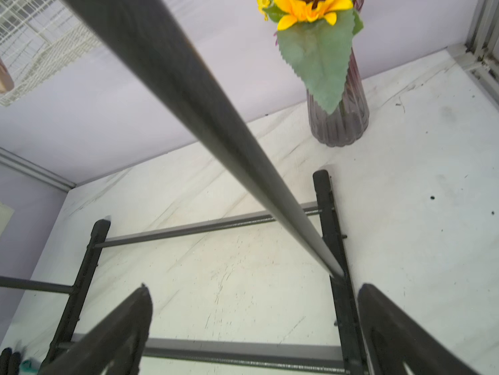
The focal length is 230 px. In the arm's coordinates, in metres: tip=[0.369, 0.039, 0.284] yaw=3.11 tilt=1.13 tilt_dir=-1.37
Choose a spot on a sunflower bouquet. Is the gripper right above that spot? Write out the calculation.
Sunflower bouquet: at (306, 1)
Where the gripper would land: (339, 327)
Offset right in the image ≈ 0.051 m (measured parallel to the ground, though from here the point appears left of the landing spot)
Offset up in the image ≈ 0.243 m
Image right, in the arm's axes = (cos(yaw), sin(yaw)) = (cos(3.11), sin(3.11)) = (-1.000, 0.032)
Image up, in the arm's axes = (-sin(yaw), cos(yaw)) = (-0.032, -1.000)
Move = offset right × image right + offset up × image up = 0.051 × (-1.000, 0.032) + 0.243 × (-0.032, -1.000) = (-0.059, -0.241) m
New position = tip + move = (0.369, 0.039) + (-0.059, -0.241) = (0.310, -0.202) m
Length of the move = √((-0.059)² + (-0.241)²) = 0.248 m
Lined up (within 0.02 m)? 0.248 ≥ 0.02, so no
